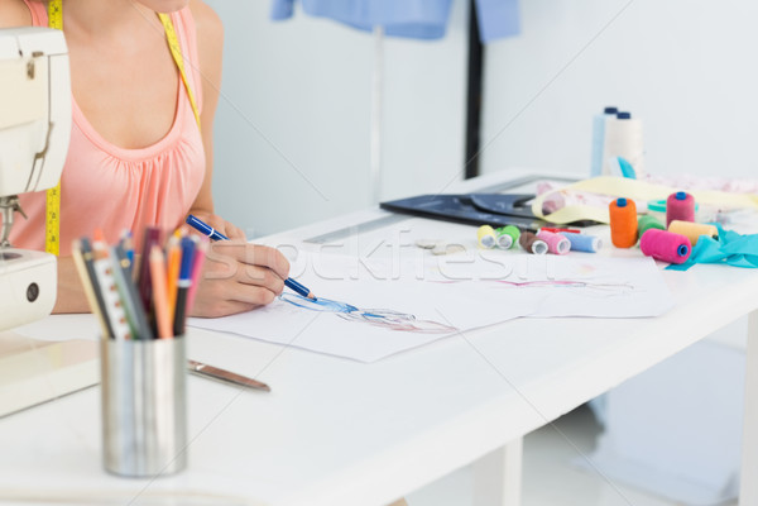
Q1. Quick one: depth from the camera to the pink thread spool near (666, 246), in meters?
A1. 1.941 meters

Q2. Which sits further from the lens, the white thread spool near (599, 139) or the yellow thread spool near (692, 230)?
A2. the white thread spool

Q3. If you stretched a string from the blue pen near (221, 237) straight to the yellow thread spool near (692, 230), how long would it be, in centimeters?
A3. 62.3 centimeters

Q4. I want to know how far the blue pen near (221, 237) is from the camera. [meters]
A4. 1.835 meters

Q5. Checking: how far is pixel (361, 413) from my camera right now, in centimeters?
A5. 145.9 centimeters

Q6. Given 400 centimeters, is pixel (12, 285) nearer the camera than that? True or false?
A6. true

